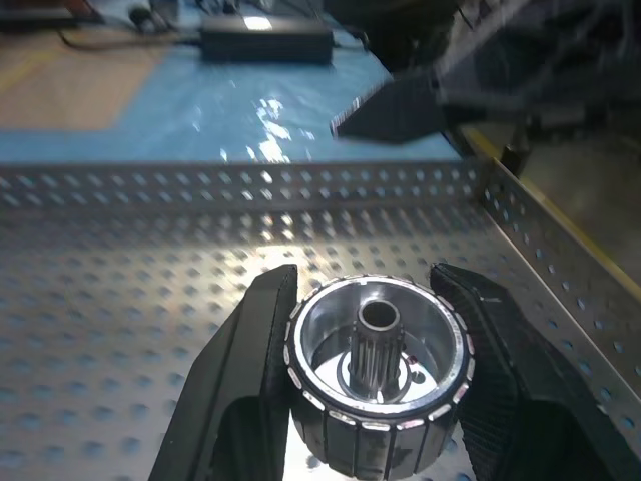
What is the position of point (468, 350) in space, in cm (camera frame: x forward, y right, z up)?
(7.3, 2.8, -2.0)

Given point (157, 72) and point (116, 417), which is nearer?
point (116, 417)

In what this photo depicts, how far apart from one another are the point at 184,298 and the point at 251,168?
0.342 ft

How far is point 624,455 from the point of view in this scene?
5.4 cm

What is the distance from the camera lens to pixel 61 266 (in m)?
0.223

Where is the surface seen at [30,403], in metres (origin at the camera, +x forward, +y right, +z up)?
(0.161, -0.121, -0.067)

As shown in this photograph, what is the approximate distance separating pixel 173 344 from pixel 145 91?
1.238 ft

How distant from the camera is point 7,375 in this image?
169 mm

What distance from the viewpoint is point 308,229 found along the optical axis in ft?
0.867

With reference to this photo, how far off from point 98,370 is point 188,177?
14.0cm

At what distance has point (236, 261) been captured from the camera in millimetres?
238

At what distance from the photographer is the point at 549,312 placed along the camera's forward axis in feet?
0.734

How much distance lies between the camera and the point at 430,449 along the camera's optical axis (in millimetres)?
71

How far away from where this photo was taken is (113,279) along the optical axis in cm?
21.8

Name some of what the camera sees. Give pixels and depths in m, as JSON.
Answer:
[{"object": "metal rollers", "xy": [376, 375], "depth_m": 0.073}]

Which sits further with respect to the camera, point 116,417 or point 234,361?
point 116,417

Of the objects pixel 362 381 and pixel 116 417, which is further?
pixel 116 417

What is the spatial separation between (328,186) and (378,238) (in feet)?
0.186
